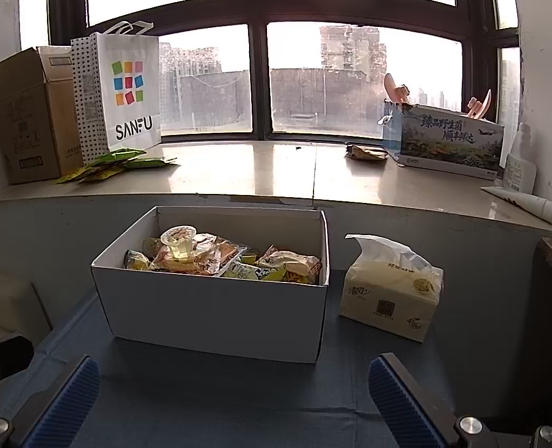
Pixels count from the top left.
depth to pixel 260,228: 534 mm
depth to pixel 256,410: 312 mm
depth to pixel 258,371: 366 mm
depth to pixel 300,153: 860 mm
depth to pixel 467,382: 651 mm
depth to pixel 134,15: 932 mm
